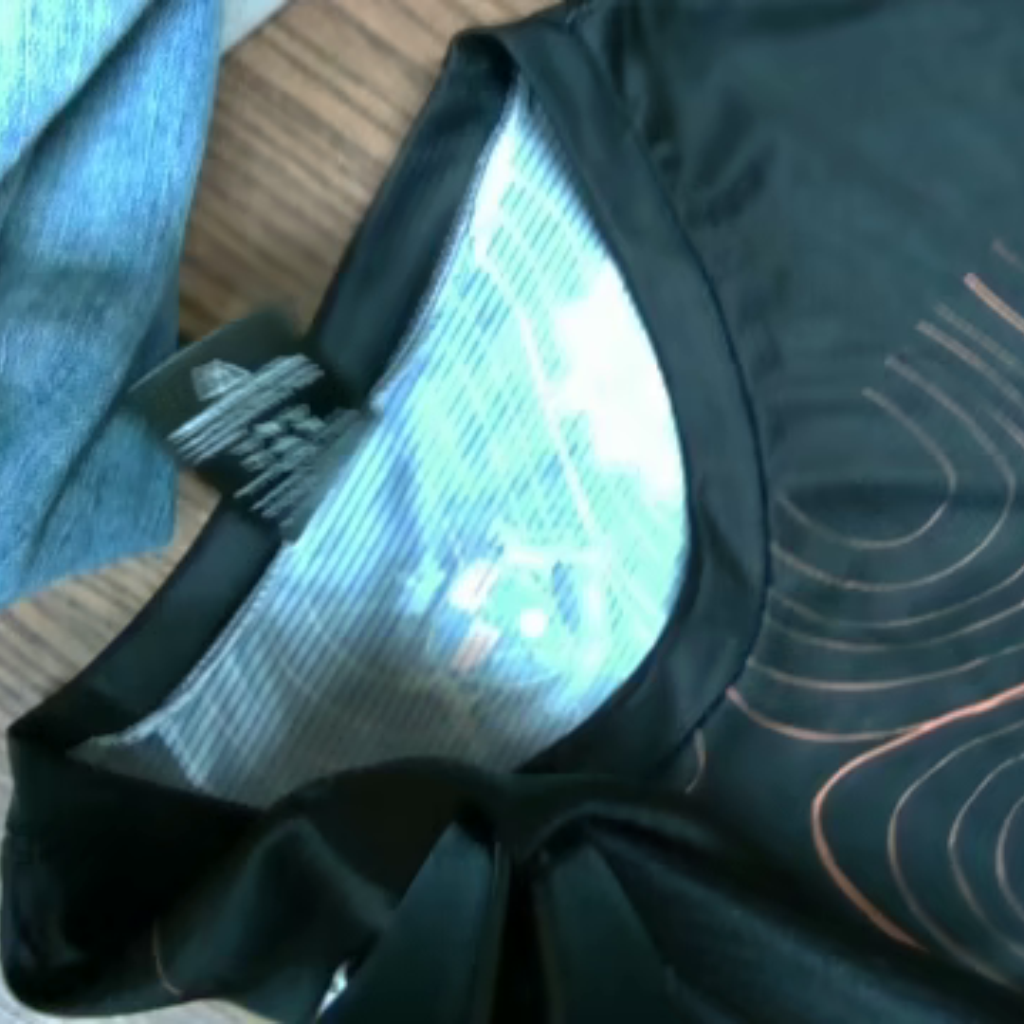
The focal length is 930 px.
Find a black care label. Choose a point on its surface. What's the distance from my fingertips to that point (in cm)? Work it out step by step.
Where the fingertips would meet: at (514, 841), depth ≈ 9.5 cm
Black care label: at (246, 408), depth ≈ 15.2 cm
Forward = object depth - fingertip depth = 15.2 - 9.5 = 5.7 cm
Right of the fingertips ≈ -4.5 cm
Down from the fingertips ≈ -5.1 cm
Total distance = √(forward² + right² + down²) = √(5.7² + (-4.5)² + (-5.1)²) = 8.9 cm
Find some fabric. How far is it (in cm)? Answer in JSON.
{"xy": [991, 772], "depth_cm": 20.8}
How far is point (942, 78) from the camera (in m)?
0.202
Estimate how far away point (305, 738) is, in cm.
19.1
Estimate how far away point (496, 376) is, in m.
0.193
